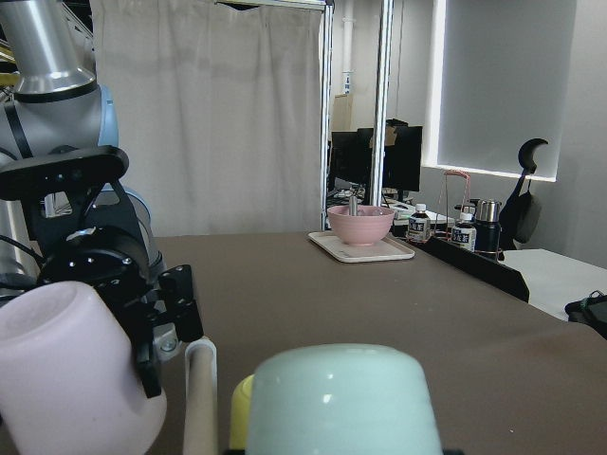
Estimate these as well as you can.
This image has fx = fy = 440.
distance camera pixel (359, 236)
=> Estimated at 1215 mm.
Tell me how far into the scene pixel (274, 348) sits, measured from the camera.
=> I'd estimate 652 mm.
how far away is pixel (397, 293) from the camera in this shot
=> Looks like 890 mm.
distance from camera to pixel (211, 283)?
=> About 925 mm.
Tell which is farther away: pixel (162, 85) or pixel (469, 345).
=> Pixel (162, 85) sits farther back.
